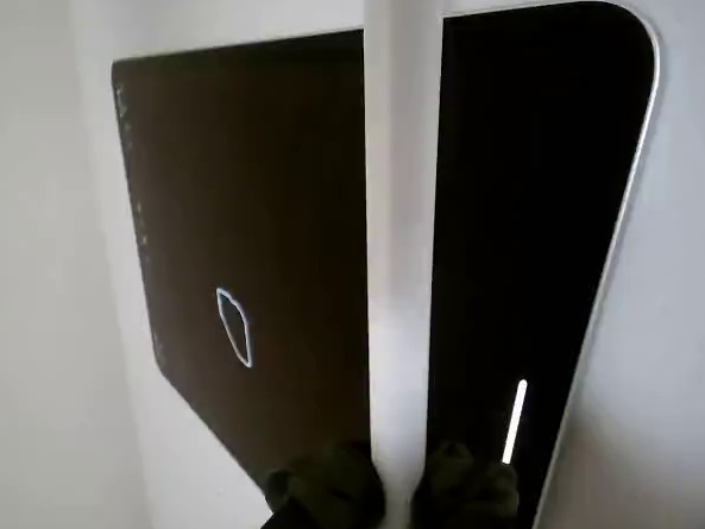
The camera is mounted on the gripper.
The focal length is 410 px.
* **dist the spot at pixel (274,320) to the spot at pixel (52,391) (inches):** 13.1
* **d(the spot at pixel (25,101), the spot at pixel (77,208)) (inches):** 3.5
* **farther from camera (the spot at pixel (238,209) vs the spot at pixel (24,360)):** spot at pixel (24,360)
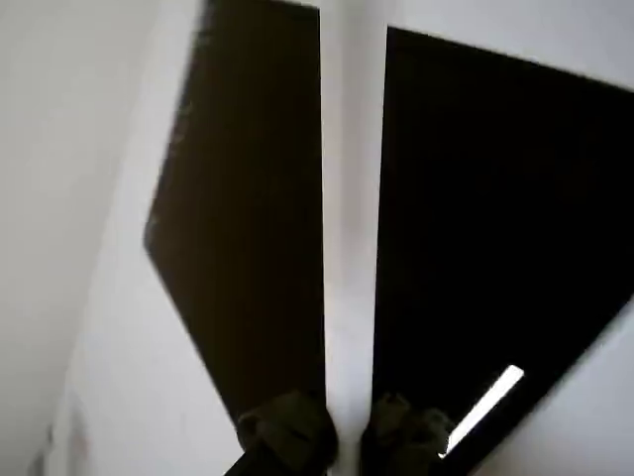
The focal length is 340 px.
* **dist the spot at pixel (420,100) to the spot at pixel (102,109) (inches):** 13.0
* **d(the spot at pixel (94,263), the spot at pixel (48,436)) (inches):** 13.5
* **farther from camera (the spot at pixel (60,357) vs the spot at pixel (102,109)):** spot at pixel (60,357)
